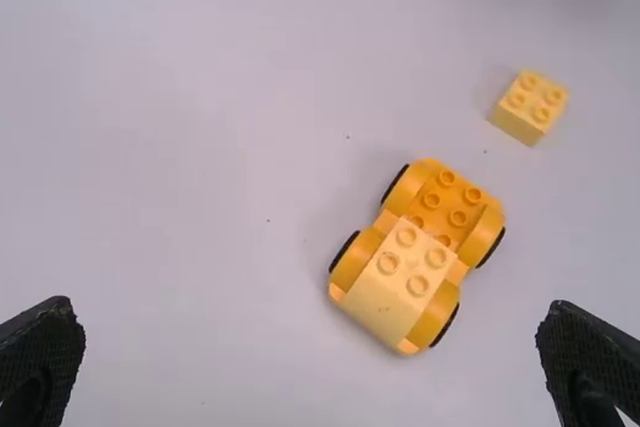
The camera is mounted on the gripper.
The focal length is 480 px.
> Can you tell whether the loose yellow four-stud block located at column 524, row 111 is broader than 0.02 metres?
yes
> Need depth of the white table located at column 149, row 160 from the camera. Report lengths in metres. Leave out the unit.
0.281
